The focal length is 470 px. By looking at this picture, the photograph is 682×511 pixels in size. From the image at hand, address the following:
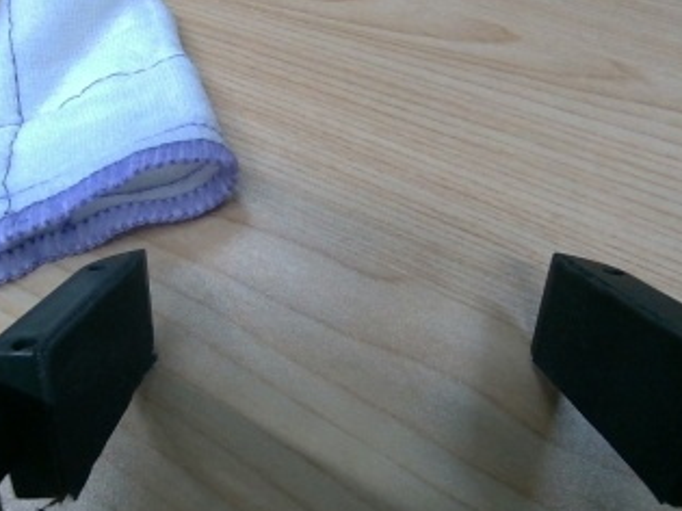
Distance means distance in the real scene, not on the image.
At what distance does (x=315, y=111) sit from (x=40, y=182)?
7.2cm

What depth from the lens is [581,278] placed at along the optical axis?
0.080 m

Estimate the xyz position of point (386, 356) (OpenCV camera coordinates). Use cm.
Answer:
(0.9, 2.1, 10.1)

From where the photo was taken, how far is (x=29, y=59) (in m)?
0.115

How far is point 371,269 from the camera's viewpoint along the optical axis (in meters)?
0.110

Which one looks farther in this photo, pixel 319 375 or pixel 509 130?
pixel 509 130

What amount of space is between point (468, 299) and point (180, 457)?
6.9cm

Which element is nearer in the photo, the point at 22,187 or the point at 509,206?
the point at 22,187

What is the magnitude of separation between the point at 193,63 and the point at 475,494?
0.123 m

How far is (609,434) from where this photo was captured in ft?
0.250

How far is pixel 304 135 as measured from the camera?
0.416 ft

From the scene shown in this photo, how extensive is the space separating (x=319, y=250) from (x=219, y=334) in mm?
30

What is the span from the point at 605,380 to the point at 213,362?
0.231 ft

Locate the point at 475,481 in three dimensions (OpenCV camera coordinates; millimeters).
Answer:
(25, 43, 91)

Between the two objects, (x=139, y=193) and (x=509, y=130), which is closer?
(x=139, y=193)

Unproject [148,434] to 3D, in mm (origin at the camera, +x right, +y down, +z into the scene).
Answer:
(-38, 35, 89)

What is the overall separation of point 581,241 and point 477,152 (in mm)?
34

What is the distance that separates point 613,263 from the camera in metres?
0.116

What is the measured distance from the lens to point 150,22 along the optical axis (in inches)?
5.08

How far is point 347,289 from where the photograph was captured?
107 mm

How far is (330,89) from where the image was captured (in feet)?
0.445
